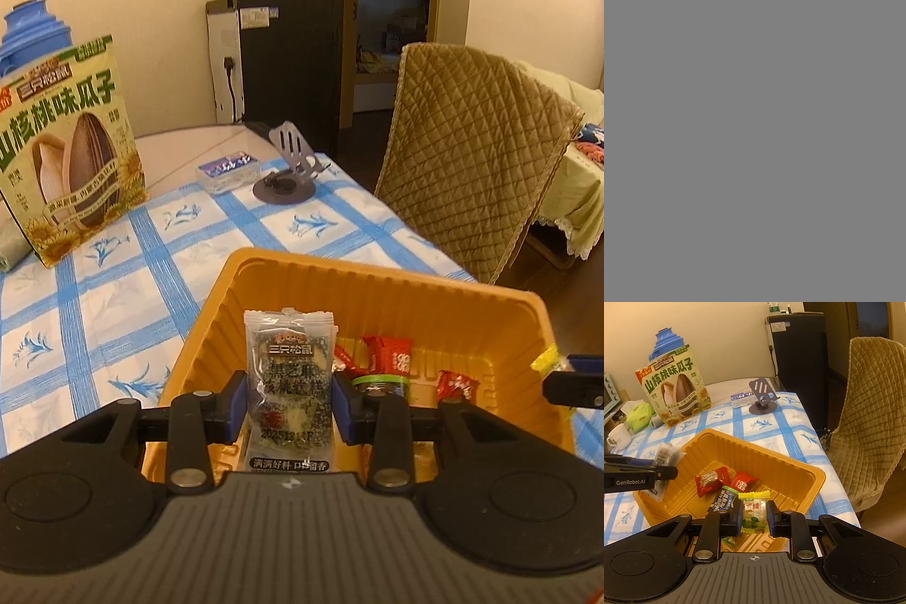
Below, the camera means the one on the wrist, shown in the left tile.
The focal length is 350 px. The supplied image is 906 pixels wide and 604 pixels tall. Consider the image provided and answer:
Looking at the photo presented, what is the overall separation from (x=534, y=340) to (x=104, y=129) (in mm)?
501

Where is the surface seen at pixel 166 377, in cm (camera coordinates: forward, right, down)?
(27.1, -11.3, 6.4)

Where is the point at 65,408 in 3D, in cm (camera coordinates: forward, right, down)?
(24.3, -20.7, 9.6)

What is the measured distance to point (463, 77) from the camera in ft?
1.84

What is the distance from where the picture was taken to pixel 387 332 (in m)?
0.29

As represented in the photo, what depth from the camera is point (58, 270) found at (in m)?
0.36

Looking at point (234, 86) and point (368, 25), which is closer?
point (234, 86)

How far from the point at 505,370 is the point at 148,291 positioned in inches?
13.88

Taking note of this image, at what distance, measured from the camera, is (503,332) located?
26.7 centimetres

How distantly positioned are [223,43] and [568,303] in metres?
1.78

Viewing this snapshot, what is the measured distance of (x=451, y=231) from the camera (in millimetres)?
765

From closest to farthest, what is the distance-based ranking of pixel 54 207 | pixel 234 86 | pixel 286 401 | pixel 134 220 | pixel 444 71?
pixel 286 401 < pixel 54 207 < pixel 134 220 < pixel 444 71 < pixel 234 86

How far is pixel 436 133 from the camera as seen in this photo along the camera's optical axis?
26.51 inches

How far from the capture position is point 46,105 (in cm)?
25.5

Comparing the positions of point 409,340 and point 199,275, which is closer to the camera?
point 409,340

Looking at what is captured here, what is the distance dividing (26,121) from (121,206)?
0.643ft

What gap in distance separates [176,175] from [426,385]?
1.524ft

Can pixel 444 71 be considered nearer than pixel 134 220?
No

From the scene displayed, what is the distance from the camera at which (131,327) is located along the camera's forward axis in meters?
0.30

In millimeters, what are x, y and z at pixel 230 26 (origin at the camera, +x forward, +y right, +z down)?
(638, -171, -676)

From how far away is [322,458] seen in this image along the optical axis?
0.14 m

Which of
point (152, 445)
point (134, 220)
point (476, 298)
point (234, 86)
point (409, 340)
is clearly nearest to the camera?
point (152, 445)

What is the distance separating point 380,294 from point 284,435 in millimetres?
163
